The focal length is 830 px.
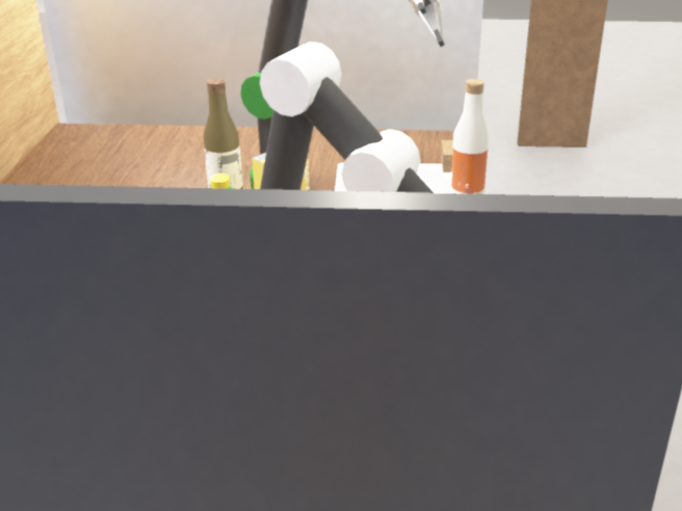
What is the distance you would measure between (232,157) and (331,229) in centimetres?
102.6

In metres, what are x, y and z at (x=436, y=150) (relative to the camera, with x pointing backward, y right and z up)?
(-1.712, 0.196, 0.218)

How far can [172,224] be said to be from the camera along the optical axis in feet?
1.45

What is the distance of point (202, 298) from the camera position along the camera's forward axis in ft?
1.53

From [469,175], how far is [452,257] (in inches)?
39.59

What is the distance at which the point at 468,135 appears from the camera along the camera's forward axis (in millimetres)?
1391

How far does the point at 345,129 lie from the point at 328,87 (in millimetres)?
55

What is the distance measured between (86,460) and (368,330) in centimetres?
20.9

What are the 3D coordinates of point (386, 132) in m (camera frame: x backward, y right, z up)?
(-1.024, 0.056, 0.152)

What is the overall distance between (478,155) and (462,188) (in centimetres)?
6.8

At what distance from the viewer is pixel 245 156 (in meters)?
1.70

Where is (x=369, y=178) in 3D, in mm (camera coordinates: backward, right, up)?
(-986, 34, 92)

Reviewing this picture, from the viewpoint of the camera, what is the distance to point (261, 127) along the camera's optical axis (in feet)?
4.89

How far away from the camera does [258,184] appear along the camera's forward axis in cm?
142.0

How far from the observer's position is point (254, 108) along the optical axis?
4.800 ft

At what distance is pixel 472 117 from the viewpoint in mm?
1384

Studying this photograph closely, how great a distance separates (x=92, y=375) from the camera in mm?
500

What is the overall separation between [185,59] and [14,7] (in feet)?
1.21
